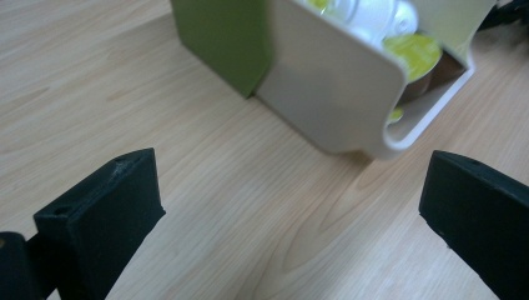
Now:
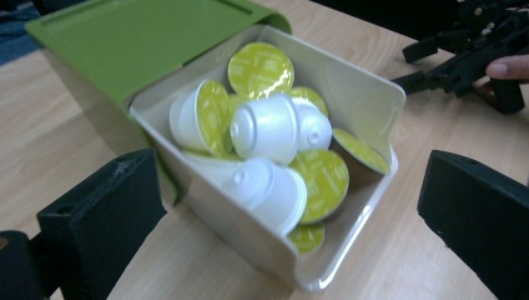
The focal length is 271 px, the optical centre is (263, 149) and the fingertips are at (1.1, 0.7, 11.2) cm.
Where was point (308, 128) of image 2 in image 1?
[398, 16]
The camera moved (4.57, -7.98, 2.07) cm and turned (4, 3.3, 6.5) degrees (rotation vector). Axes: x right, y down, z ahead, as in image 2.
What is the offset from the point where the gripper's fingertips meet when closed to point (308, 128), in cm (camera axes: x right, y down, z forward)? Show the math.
Match in image 1: (398, 16)
Lens distortion: small
With the camera's turn undone = (398, 16) rotated by (-4, -3.3, -6.5) degrees = (361, 29)
Shift in y = 29 - 128 = -99 px
Pixels from centre = 29 - 149 = -120 px
Depth = (focal length · move down - pixels from centre · move ahead) / shift = (271 · (-7.98) - (-120) · 2.07) / (-99) = (-2162.58 - (-248.4)) / (-99) = -1914.18 / (-99) = 19.3 cm
Right of the camera = (x - centre x) · depth / focal length = (308 - 263) · 19.3 / 271 = 3.2 cm
Down from the camera = (y - centre y) · depth / focal length = (128 - 149) · 19.3 / 271 = -1.5 cm
From the fingertips = (right, down, depth) - fingertips = (3.2, -1.5, 19.3) - (1.1, 0.7, 11.2) = (2.1, -2.2, 8.1) cm
Between the fingers? no
